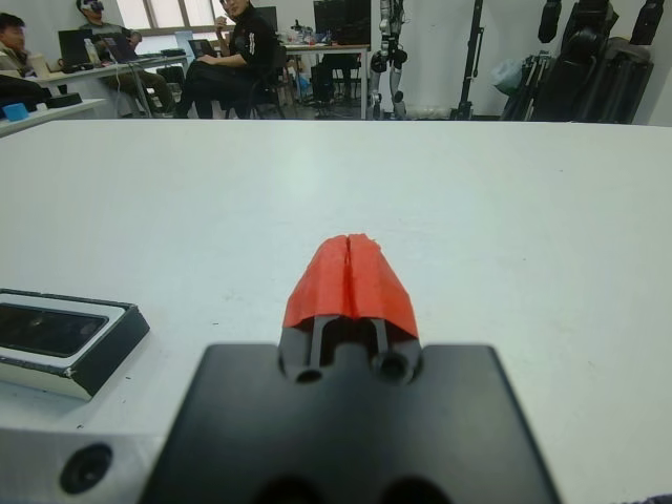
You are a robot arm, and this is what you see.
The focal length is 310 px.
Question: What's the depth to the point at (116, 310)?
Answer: about 17.3 cm

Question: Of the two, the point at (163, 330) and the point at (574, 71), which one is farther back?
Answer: the point at (574, 71)

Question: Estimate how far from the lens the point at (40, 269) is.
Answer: about 24.7 cm

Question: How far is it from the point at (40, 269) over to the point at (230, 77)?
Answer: about 231.5 cm

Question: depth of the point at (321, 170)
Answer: about 41.5 cm

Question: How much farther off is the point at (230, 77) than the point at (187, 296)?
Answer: about 187.5 cm

